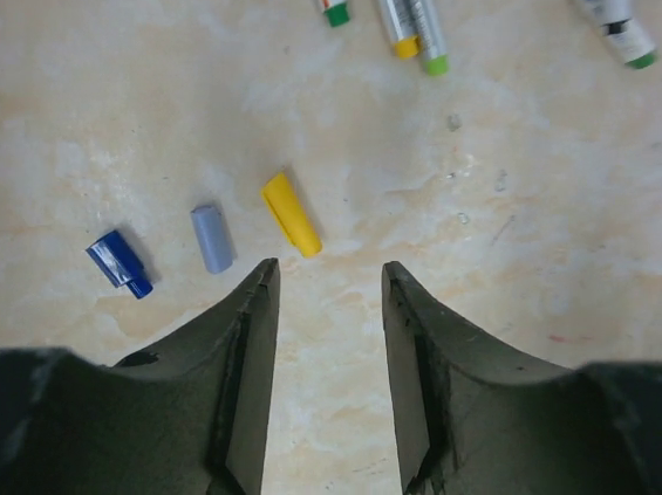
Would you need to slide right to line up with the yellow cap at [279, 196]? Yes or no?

No.

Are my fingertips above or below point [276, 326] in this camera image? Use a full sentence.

In the camera image, the fingertips are above point [276, 326].

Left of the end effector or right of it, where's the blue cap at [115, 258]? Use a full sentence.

With the gripper as reference, the blue cap at [115, 258] sits to the left.

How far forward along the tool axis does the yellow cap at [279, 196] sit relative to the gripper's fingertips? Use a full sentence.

The fingertips would draw even with the yellow cap at [279, 196] after a forward move of 5.8cm.

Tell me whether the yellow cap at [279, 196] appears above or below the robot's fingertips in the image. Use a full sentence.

In the image, the yellow cap at [279, 196] is above the robot's fingertips.

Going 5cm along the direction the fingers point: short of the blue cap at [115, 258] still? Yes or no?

No.

